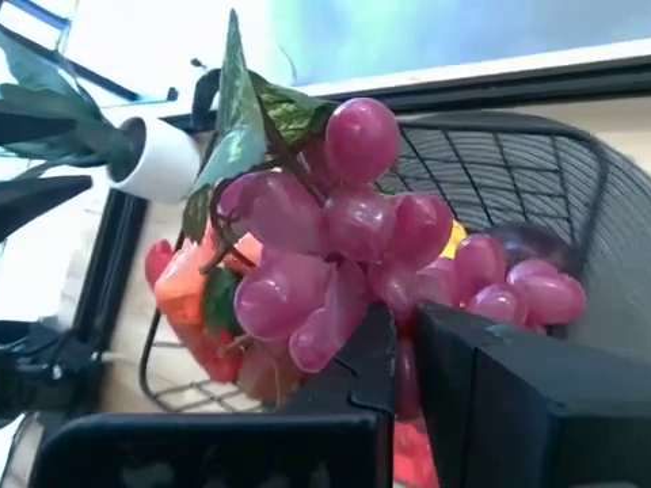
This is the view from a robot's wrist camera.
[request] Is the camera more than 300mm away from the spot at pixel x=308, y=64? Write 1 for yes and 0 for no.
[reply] 1
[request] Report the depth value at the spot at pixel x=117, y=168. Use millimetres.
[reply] Around 558mm
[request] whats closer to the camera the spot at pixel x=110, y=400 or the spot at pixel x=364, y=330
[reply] The spot at pixel x=364, y=330
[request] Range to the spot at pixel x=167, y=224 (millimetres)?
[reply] Around 597mm
